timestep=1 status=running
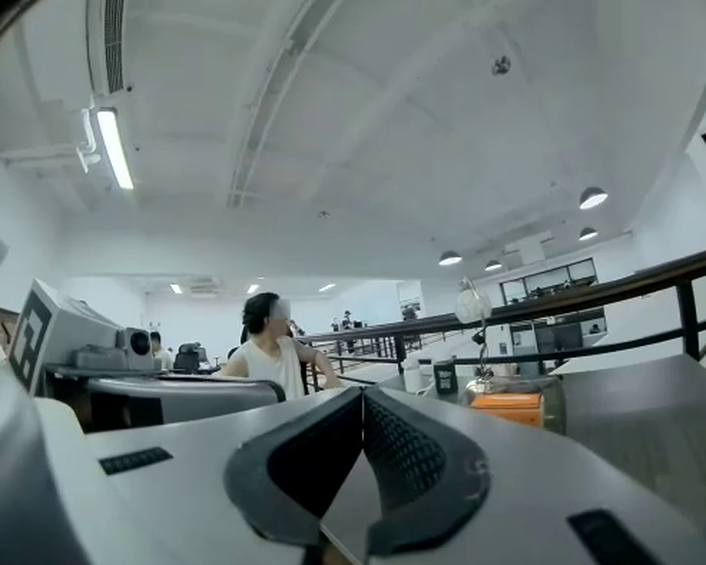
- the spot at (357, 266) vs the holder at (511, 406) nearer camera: the holder at (511, 406)
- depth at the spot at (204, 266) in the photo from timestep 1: 3.61 meters
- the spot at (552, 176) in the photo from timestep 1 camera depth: 3.07 meters
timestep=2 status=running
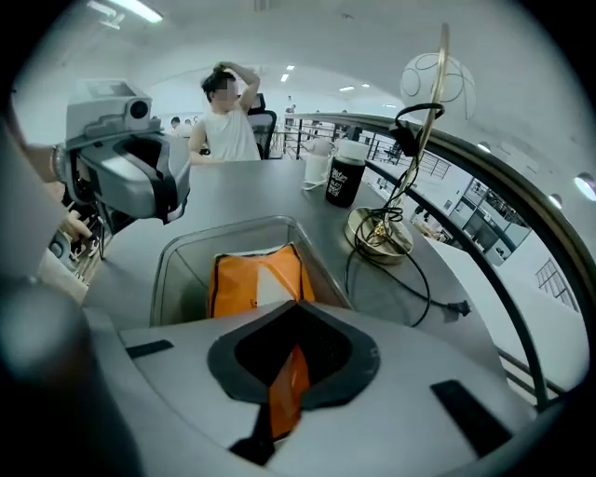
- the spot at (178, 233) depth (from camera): 0.24 meters
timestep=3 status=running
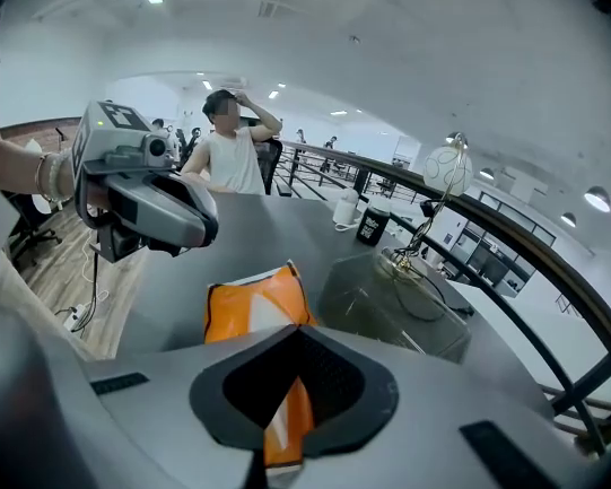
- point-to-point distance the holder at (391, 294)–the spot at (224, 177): 1.04 meters
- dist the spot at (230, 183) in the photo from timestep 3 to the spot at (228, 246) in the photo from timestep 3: 0.74 meters
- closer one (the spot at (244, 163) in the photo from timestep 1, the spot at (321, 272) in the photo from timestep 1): the spot at (244, 163) in the photo from timestep 1
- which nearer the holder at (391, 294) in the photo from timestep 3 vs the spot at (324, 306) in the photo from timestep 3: the spot at (324, 306) in the photo from timestep 3
